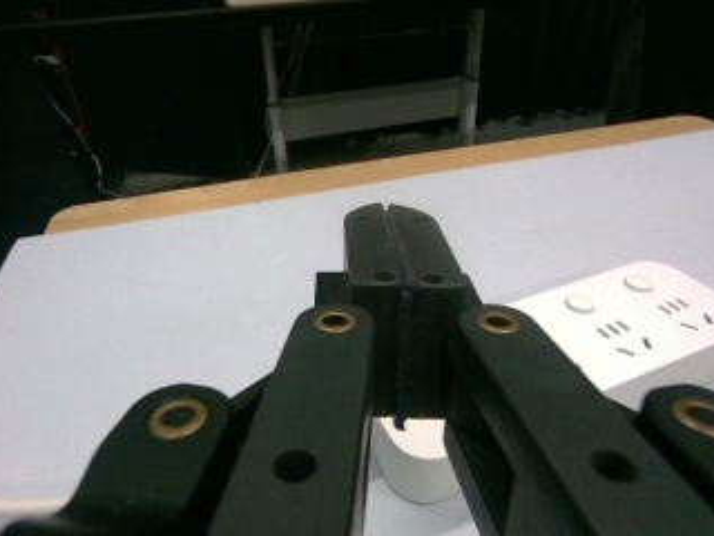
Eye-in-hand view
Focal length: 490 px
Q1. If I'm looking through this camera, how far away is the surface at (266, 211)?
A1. Close to 43.5 cm.

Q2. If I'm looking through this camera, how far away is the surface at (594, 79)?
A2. Close to 262.3 cm.

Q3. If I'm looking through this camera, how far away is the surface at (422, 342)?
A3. Close to 8.3 cm.

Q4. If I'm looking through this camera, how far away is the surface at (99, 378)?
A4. Close to 27.0 cm.

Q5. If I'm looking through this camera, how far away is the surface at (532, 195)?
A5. Close to 44.3 cm.

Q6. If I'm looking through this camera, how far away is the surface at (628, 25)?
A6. Close to 145.8 cm.

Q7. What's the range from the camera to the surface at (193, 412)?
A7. 6.2 cm.

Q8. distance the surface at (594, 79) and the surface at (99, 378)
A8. I'd say 295.8 cm.

